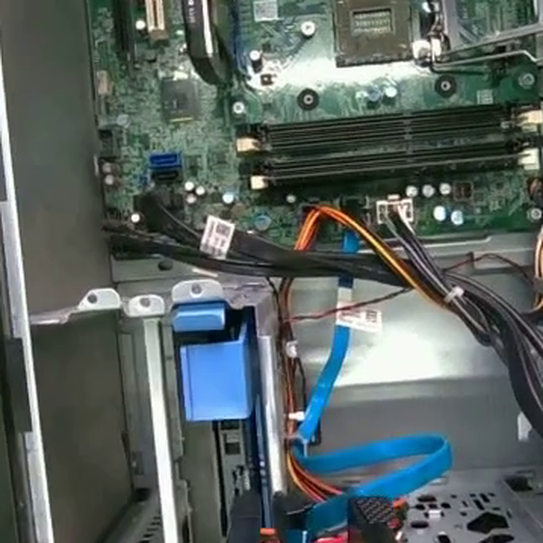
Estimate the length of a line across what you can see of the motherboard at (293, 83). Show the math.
True size ≈ 24.9 cm
Edges: (94, 83), (542, 83)
Apparent size = 542 − 94 = 448 px
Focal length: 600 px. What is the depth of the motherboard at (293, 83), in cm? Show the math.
Distance = focal length × true size / apparent size = 600 × 24.9 / 448 = 33.3 cm
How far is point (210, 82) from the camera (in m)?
0.312
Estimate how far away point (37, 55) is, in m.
0.255
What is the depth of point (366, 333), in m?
0.358
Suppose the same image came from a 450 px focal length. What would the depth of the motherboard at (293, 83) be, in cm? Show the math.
Distance = focal length × true size / apparent size = 450 × 24.9 / 448 = 25.0 cm
